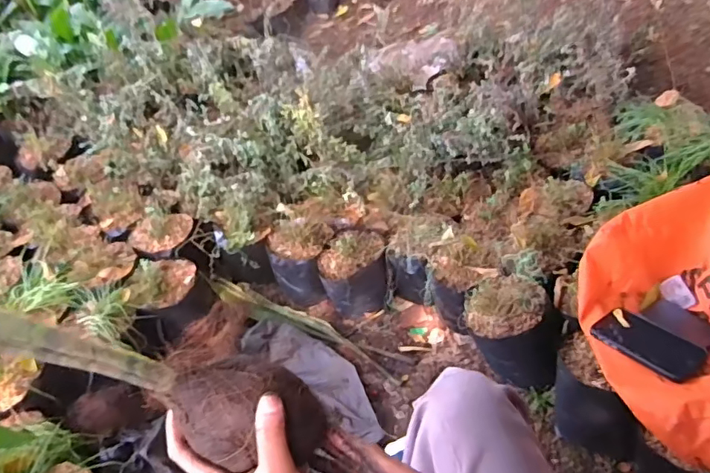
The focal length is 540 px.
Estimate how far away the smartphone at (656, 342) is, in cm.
78.3
